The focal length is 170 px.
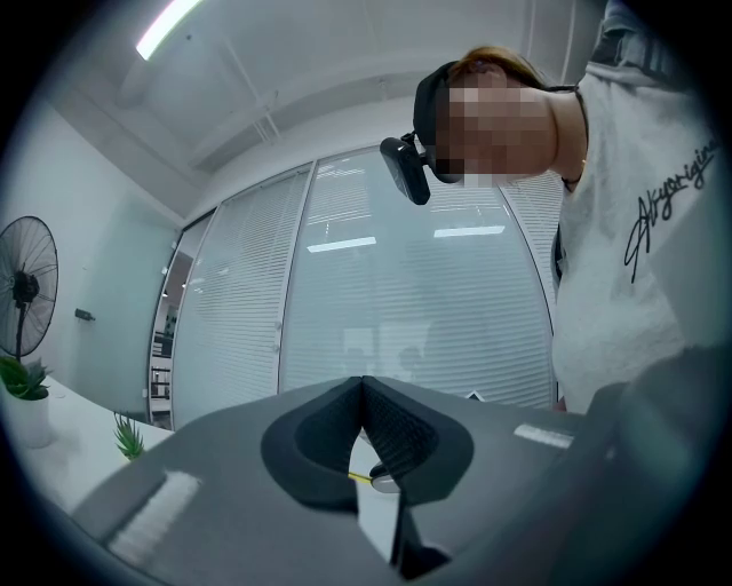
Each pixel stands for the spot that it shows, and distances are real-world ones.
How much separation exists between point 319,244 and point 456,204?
2.246ft

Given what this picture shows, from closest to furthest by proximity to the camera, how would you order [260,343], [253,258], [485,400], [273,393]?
[485,400] < [273,393] < [260,343] < [253,258]

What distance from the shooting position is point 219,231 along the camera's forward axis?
1117 millimetres

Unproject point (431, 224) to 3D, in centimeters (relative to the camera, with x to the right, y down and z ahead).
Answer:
(28.3, -29.5, 70.2)

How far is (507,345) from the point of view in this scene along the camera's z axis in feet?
1.599

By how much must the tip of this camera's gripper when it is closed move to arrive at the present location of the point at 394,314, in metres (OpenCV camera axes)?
(0.089, 0.027, 0.507)

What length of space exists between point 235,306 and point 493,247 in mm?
1285

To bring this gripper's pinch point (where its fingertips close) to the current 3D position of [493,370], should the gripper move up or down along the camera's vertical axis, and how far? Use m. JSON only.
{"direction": "down", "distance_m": 0.210}

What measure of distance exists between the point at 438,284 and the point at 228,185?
86.38 inches

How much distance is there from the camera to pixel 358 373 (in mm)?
573

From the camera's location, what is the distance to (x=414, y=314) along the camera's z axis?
23.64 inches

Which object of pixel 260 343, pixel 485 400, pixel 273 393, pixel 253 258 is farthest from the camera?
pixel 253 258

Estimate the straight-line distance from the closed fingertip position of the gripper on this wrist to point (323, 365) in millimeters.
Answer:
576

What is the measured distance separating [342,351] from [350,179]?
0.949 metres

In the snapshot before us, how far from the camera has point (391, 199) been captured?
79.6 cm

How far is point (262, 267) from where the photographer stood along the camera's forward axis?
845 mm

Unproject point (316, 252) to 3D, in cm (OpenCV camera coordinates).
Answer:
(-24.2, -18.9, 79.0)

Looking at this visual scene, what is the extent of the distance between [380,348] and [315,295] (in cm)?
34.8

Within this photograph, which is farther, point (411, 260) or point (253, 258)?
point (253, 258)

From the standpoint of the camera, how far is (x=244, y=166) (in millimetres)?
1436

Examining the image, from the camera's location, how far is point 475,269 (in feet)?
1.965

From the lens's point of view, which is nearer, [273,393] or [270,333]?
[273,393]

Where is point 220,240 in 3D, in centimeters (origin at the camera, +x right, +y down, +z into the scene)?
(-113.4, -39.6, 106.3)

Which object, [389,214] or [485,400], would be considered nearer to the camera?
[485,400]

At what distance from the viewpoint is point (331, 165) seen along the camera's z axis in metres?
1.023

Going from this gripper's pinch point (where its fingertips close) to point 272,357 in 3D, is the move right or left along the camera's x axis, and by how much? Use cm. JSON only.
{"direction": "left", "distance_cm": 41.0}

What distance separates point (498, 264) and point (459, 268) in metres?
0.167
